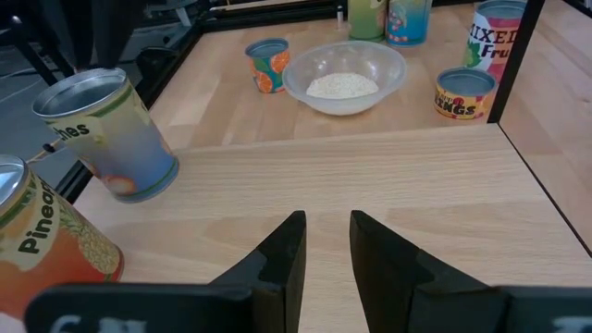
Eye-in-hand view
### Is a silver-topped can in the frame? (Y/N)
Y

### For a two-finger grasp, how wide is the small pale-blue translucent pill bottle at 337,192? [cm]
Not in this picture

